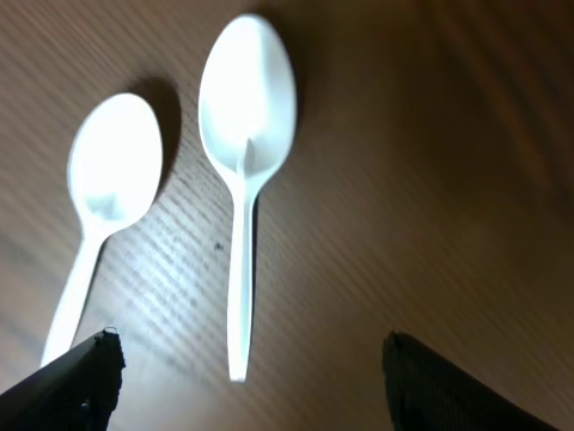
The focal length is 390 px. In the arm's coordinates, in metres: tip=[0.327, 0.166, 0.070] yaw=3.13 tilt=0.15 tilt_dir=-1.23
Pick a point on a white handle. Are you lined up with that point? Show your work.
White handle: pixel (240, 263)
Where the gripper would land: (256, 236)
Offset right in the image ≈ -0.006 m
Offset up in the image ≈ -0.014 m
Image right, in the arm's axes = (cos(yaw), sin(yaw)) = (cos(3.13), sin(3.13)) = (-1.000, 0.012)
Image up, in the arm's axes = (-sin(yaw), cos(yaw)) = (-0.012, -1.000)
Move = offset right × image right + offset up × image up = -0.006 × (-1.000, 0.012) + (-0.014) × (-0.012, -1.000) = (0.006, 0.014) m
Target = tip + move = (0.327, 0.166) + (0.006, 0.014) = (0.333, 0.180) m
Distance to move = √(0.006² + 0.014²) = 0.015 m
Lined up (within 0.02 m)? 0.015 < 0.02, so yes
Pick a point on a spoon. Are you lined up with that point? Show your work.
Spoon: pixel (246, 105)
Where the gripper would land: (256, 236)
Offset right in the image ≈ -0.004 m
Offset up in the image ≈ 0.055 m
Image right, in the arm's axes = (cos(yaw), sin(yaw)) = (cos(3.13), sin(3.13)) = (-1.000, 0.012)
Image up, in the arm's axes = (-sin(yaw), cos(yaw)) = (-0.012, -1.000)
Move = offset right × image right + offset up × image up = -0.004 × (-1.000, 0.012) + 0.055 × (-0.012, -1.000) = (0.003, -0.055) m
Target = tip + move = (0.327, 0.166) + (0.003, -0.055) = (0.330, 0.111) m
Distance to move = √(0.003² + (-0.055)²) = 0.055 m
Lined up (within 0.02 m)? 0.055 ≥ 0.02, so no
